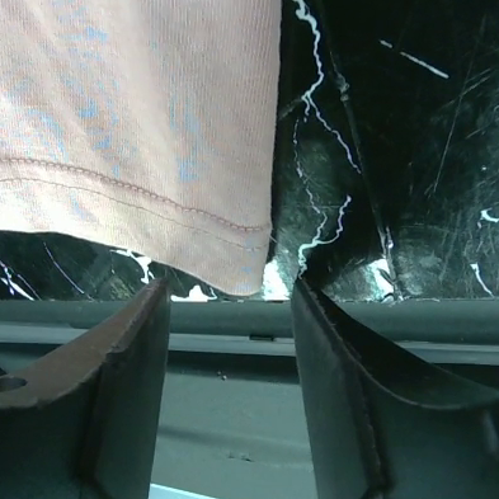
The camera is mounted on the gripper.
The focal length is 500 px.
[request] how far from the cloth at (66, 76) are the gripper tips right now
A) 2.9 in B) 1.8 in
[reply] A
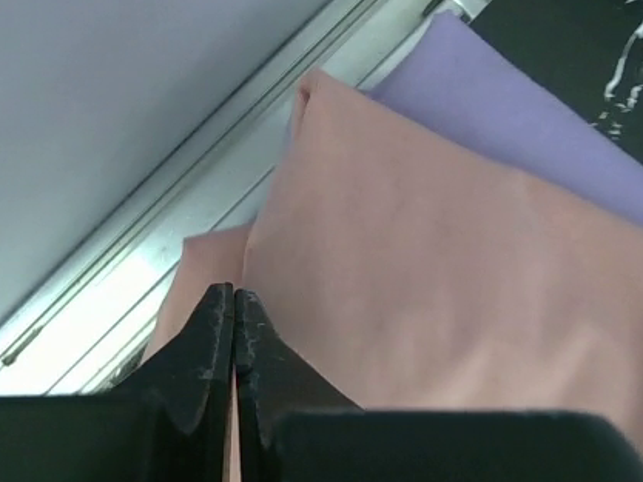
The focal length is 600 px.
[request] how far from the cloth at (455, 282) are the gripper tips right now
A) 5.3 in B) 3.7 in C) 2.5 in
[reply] C
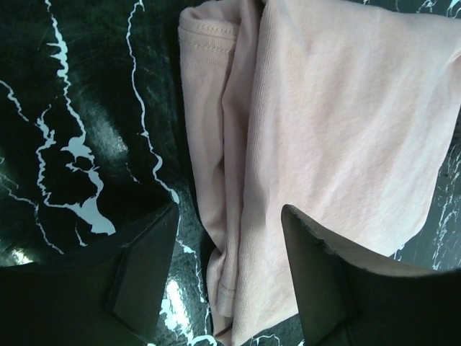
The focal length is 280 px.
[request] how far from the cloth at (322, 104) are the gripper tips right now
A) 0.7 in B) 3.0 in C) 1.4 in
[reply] B
